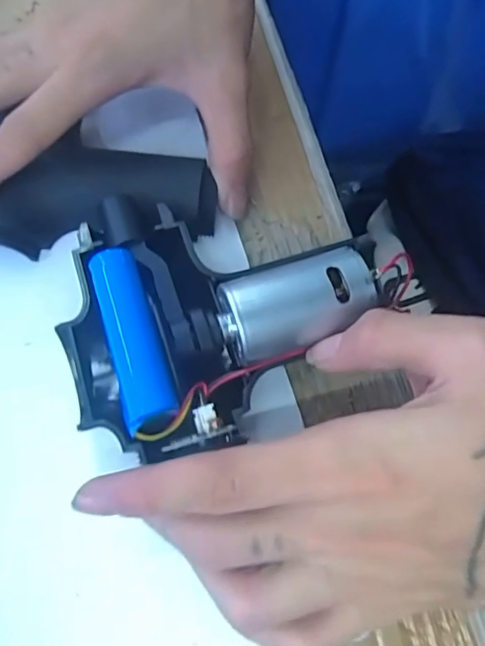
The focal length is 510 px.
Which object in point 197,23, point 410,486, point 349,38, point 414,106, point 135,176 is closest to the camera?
point 410,486

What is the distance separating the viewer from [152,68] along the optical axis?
20.9 centimetres

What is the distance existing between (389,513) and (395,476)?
0.012 metres

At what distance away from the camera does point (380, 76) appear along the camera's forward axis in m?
0.472

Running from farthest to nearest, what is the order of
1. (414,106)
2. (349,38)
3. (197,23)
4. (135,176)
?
(414,106)
(349,38)
(135,176)
(197,23)

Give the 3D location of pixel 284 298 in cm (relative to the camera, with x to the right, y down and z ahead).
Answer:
(1.7, -1.0, 20.6)

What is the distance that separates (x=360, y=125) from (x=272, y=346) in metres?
0.397

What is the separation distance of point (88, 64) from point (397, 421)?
0.180 m

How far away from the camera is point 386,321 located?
0.178m

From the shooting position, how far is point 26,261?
237 mm

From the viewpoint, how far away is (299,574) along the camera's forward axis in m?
0.173

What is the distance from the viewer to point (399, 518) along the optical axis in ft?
0.526

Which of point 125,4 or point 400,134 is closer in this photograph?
point 125,4

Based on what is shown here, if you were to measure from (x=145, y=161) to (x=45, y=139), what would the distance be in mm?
51

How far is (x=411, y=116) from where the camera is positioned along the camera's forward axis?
529 millimetres

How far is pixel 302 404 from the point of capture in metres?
0.227

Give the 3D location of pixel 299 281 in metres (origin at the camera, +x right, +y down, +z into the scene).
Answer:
(0.023, -0.017, 0.209)

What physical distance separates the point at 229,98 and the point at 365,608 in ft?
0.668

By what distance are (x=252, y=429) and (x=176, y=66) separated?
0.521ft

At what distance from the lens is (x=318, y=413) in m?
0.226

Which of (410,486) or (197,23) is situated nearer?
(410,486)

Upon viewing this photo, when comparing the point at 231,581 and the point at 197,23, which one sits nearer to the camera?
the point at 231,581

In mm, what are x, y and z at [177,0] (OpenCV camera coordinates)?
(-27, -135, 202)
